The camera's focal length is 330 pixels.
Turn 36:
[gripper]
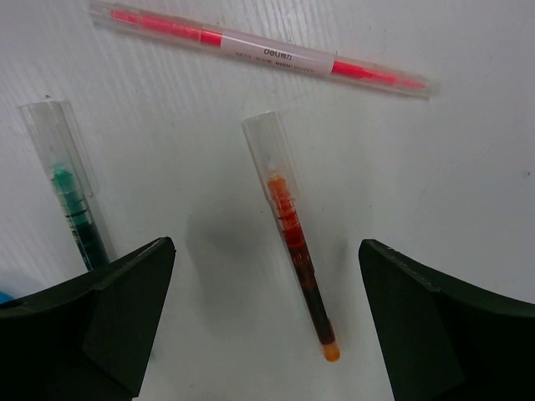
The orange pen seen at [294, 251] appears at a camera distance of 166 mm.
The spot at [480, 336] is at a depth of 63 mm.
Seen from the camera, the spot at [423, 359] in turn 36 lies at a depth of 86 mm.
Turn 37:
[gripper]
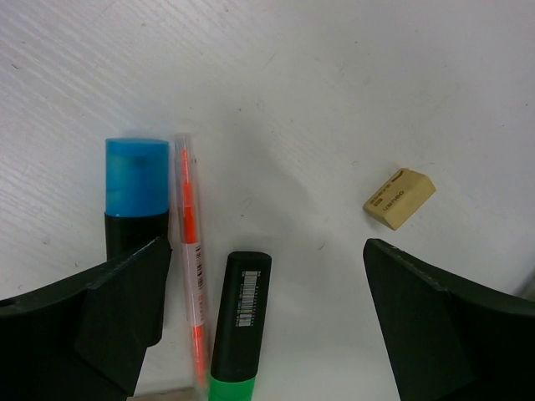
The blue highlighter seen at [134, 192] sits 139 mm from the camera.
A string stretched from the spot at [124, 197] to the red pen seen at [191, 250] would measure 42 mm.
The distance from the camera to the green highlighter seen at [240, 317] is 174 mm.
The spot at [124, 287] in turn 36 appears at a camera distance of 101 mm.
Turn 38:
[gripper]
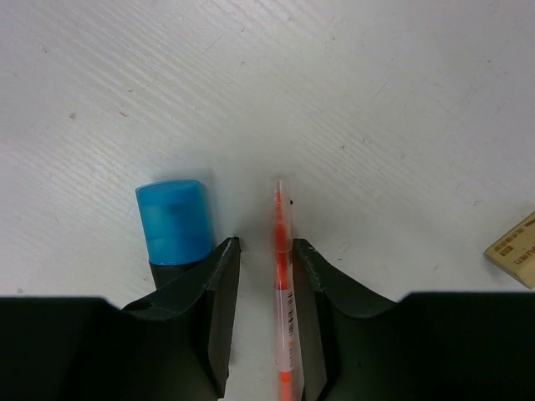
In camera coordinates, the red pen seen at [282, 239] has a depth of 149 mm.
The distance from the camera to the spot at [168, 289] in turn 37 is 171 mm.
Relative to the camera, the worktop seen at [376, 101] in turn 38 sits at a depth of 133 mm.
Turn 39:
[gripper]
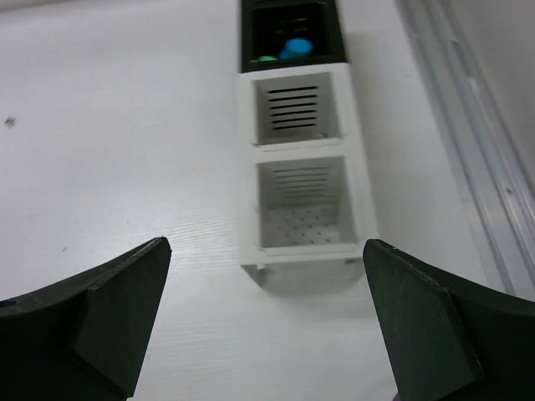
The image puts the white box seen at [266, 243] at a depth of 264 mm.
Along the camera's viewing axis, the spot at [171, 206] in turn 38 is 129 mm out.
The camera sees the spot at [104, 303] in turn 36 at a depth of 89 mm.
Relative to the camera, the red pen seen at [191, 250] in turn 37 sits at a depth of 162 mm.
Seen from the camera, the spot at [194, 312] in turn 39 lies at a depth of 363 mm.
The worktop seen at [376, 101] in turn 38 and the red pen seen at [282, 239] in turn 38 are 71 mm apart.
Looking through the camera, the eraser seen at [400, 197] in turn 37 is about 174 mm away.
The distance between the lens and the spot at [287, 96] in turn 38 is 131 mm.
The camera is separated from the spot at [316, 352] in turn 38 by 63 mm.
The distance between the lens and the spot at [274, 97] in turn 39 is 337 mm.
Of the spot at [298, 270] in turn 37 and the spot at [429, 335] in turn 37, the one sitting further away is the spot at [298, 270] in turn 37.
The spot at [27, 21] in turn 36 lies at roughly 133 mm from the camera.
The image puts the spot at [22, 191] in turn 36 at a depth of 152 mm.
